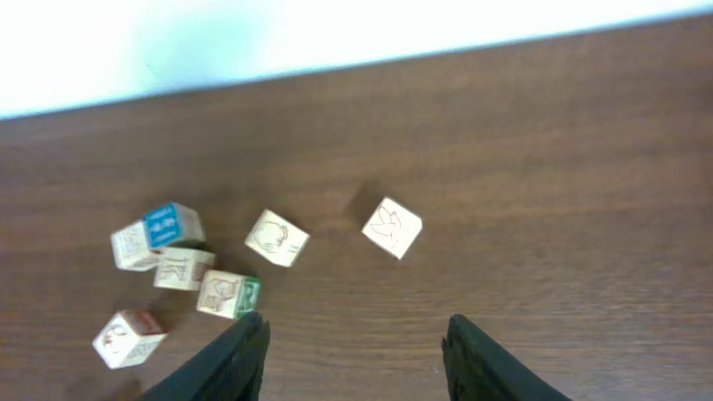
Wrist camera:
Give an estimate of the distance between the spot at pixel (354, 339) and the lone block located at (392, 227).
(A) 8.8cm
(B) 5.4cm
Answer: A
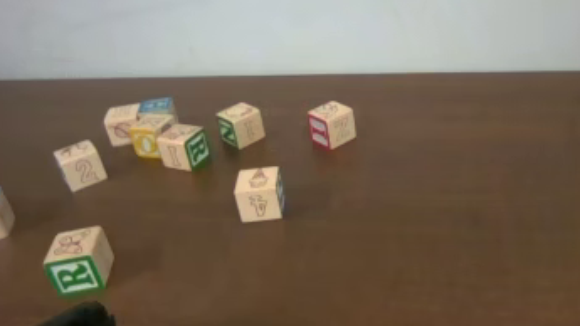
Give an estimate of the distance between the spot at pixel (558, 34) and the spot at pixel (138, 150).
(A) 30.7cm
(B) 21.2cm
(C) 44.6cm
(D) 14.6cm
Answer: C
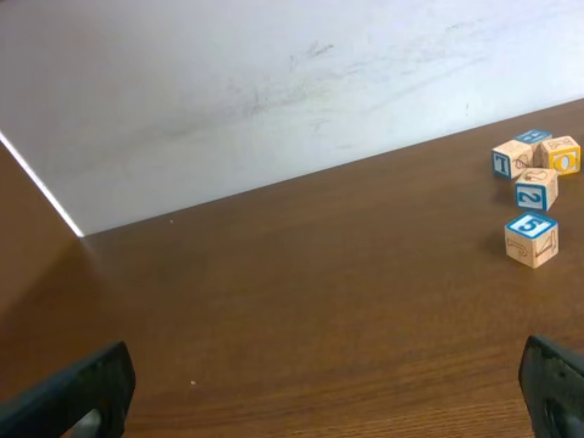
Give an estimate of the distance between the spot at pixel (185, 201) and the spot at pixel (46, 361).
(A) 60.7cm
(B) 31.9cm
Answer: B
